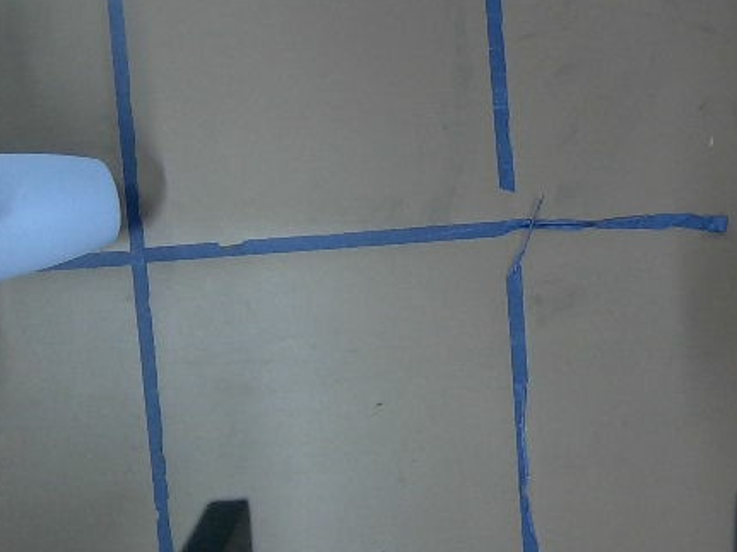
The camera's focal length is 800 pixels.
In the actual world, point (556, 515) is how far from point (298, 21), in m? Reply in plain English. Point (556, 515) and point (298, 21) are 0.36m apart.
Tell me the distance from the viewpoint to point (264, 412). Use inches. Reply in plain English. In this image, the depth of point (264, 412) is roughly 21in.
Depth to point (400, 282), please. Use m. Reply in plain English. Point (400, 282) sits 0.52m from the camera.
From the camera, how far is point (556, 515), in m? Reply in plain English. The camera sees point (556, 515) at a depth of 0.53m.
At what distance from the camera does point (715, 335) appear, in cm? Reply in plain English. The camera sees point (715, 335) at a depth of 50cm.
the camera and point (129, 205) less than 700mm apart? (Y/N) Y
